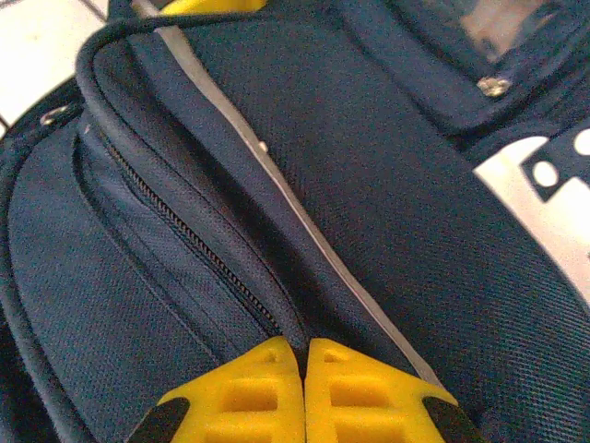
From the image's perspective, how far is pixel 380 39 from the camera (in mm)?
202

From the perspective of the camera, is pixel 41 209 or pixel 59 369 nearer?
pixel 59 369

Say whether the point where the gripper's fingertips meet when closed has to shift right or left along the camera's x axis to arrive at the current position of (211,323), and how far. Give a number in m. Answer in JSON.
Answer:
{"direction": "left", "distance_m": 0.026}

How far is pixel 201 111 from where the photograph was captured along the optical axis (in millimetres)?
113

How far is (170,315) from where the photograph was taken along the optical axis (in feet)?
0.361

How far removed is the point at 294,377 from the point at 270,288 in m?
0.025

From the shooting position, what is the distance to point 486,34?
22.4 cm

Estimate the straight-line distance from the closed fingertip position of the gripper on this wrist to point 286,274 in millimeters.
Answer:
24

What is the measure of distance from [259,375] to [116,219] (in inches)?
3.18

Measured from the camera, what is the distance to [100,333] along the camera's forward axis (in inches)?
4.19

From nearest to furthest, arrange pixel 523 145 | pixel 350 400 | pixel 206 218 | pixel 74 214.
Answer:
pixel 350 400 → pixel 206 218 → pixel 74 214 → pixel 523 145

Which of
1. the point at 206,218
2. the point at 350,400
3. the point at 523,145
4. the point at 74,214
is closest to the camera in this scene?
the point at 350,400

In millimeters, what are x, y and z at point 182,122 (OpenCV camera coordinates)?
(-35, -32, 112)

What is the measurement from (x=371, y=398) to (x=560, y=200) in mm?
180

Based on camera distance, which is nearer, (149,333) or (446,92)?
(149,333)

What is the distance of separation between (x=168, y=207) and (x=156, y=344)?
0.041 meters

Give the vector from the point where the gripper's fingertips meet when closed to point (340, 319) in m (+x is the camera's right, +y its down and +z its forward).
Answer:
(0.011, -0.008, 0.009)

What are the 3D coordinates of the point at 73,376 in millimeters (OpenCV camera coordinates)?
(-63, 43, 102)

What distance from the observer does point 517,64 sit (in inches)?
8.25

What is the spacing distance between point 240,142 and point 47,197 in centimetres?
7.9

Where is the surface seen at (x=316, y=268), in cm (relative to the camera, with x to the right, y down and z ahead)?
(0.6, 1.2, 10.3)

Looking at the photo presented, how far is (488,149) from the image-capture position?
193 millimetres

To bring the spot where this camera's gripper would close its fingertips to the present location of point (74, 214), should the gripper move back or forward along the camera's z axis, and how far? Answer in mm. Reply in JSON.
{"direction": "forward", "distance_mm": 34}

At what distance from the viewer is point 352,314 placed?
10.1 cm

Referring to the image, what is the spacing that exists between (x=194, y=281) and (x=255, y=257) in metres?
0.027

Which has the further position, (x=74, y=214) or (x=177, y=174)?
(x=74, y=214)

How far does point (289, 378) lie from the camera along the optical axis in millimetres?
69
